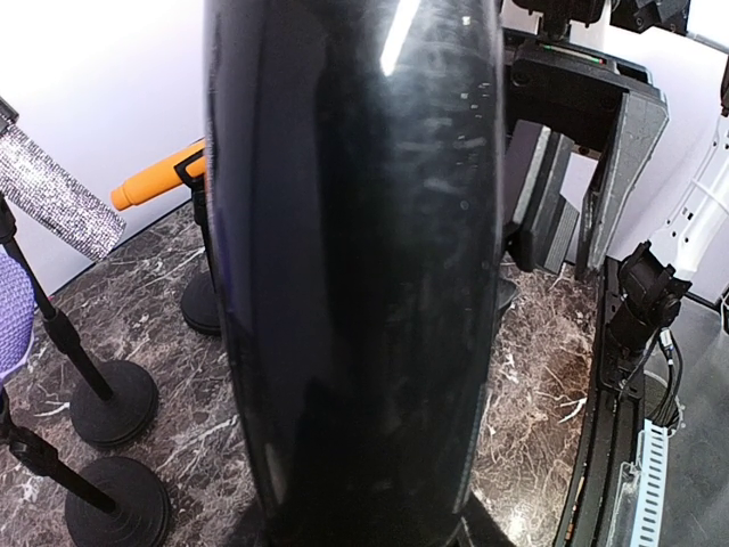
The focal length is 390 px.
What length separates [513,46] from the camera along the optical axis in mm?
148

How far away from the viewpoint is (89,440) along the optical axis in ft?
1.024

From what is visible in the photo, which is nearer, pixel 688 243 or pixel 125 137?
pixel 688 243

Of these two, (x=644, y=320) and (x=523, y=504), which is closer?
(x=523, y=504)

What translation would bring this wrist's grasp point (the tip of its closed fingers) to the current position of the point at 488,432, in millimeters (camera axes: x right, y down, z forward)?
(137, 110, 279)

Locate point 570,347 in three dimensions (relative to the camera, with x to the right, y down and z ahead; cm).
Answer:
(28.5, 9.5, 45.9)

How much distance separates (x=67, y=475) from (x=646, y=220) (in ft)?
2.737

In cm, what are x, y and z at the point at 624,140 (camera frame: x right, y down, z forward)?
(10.1, -5.0, 11.7)

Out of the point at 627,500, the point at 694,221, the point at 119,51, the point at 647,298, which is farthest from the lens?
the point at 119,51

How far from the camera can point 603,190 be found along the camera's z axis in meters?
0.120

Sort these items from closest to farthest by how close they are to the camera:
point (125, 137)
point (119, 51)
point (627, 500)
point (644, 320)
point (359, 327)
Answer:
point (359, 327) → point (627, 500) → point (644, 320) → point (119, 51) → point (125, 137)

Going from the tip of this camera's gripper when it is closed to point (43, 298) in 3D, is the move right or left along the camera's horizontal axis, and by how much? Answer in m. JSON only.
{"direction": "left", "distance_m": 0.253}

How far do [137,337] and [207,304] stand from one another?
0.336 feet

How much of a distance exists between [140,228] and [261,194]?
693mm

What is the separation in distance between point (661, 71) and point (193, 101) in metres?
0.791

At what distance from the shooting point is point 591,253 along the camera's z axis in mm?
120

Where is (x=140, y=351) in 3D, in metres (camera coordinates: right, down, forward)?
(-0.259, 0.092, 0.419)

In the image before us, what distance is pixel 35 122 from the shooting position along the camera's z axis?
382mm

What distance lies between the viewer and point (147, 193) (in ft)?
1.137

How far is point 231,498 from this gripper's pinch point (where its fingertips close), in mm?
283

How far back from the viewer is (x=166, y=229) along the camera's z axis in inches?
23.77

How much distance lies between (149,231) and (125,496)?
0.446 m

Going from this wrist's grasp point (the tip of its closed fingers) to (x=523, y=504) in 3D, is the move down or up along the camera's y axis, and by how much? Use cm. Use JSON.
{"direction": "down", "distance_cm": 16.5}

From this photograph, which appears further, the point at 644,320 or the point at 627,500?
the point at 644,320

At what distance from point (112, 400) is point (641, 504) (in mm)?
576

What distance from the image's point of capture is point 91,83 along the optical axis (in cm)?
43.5

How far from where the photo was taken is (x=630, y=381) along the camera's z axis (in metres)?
0.403
